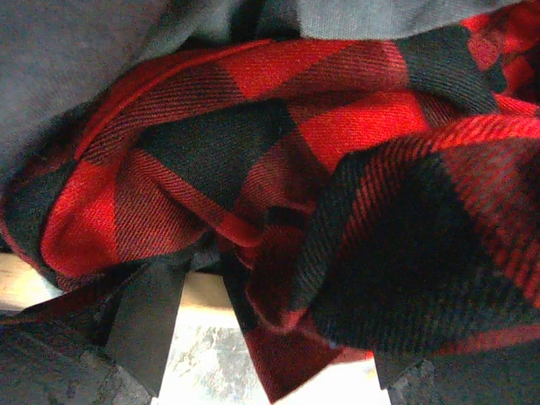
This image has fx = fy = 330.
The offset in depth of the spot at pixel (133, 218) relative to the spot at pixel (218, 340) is -94 millimeters.
